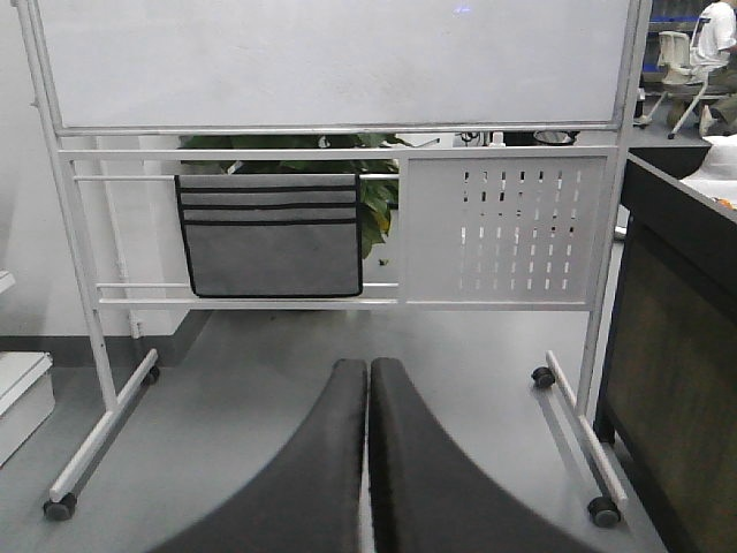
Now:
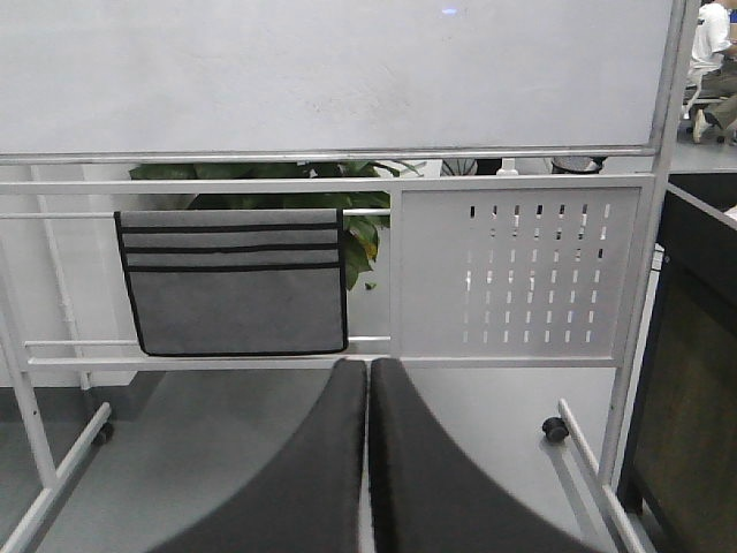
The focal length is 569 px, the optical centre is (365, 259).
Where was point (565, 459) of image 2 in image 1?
[551, 402]
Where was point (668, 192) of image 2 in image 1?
[629, 161]
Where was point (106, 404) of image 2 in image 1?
[154, 350]
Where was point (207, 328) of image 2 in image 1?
[247, 274]
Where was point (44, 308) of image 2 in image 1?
[103, 265]
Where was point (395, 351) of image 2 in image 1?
[402, 297]
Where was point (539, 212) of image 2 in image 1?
[522, 178]
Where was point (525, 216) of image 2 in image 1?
[510, 181]
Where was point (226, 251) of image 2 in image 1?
[264, 208]
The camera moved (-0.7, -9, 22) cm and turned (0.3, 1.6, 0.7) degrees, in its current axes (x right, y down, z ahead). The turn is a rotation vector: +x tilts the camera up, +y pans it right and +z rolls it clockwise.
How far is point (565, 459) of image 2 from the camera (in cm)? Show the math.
Same point in image 1: (551, 402)
Lens distortion: small
Corrected for the turn = (551, 402) rotated by (-0.3, -1.6, -0.7) degrees = (536, 402)
Disparity in y = 402 - 459 = -57 px
Pixels from centre = 402 - 259 = 143 px
Depth = (focal length * move down - pixels from centre * move ahead) / disparity = (569 * (-9) - 143 * 22) / (-57) = (-5121 - 3146) / (-57) = -8267 / (-57) = 145.0 cm
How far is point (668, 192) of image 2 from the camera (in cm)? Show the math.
Same point in image 1: (629, 161)
Lens distortion: small
Corrected for the turn = (629, 161) rotated by (-0.3, -1.6, -0.7) degrees = (609, 162)
Disparity in x = 609 - 668 = -59 px
Pixels from centre = 609 - 365 = 244 px
Depth = (focal length * move right - pixels from centre * move ahead) / disparity = (569 * (-0.7) - 244 * 22) / (-59) = (-398.3 - 5368) / (-59) = -5766.3 / (-59) = 97.7 cm
